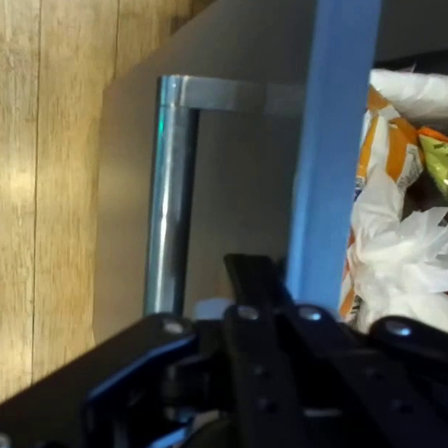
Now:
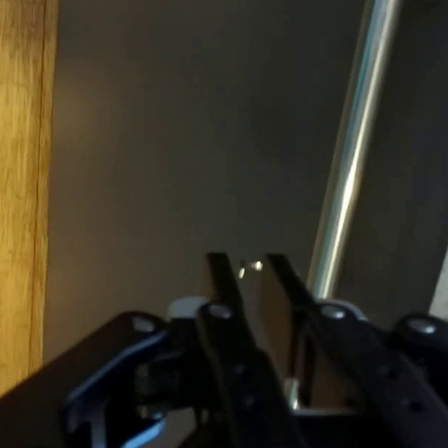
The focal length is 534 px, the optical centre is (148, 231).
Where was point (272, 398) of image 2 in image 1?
on the gripper
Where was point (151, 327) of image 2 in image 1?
on the gripper
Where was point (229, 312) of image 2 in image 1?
on the gripper
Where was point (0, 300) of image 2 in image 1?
hidden
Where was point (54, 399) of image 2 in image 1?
on the gripper
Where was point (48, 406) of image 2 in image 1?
on the gripper
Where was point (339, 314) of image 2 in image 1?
on the gripper
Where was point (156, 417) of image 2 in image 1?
on the gripper
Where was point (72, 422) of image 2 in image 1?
on the gripper
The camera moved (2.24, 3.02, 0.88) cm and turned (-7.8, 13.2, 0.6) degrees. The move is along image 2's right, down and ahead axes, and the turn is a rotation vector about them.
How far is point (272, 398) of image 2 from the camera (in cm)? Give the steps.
In image 1: it moves with the camera, so can't triangulate
Depth ~ 9.0 cm
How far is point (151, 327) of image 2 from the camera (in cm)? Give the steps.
In image 1: it moves with the camera, so can't triangulate
Depth ~ 11.8 cm
